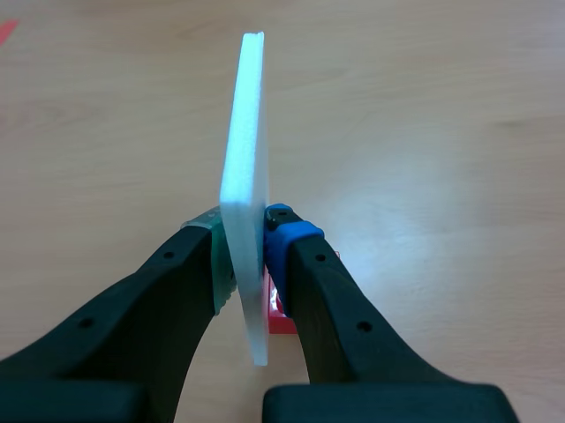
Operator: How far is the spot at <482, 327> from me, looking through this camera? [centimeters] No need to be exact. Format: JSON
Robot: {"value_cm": 17}
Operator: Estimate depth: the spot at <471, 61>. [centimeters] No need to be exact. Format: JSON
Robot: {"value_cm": 28}
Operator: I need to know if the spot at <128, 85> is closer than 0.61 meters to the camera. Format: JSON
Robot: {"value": true}
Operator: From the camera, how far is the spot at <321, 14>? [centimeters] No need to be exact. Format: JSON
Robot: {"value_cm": 35}
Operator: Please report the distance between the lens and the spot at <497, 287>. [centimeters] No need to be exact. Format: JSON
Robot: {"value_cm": 18}
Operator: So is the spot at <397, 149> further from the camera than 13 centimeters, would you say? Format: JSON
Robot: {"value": true}
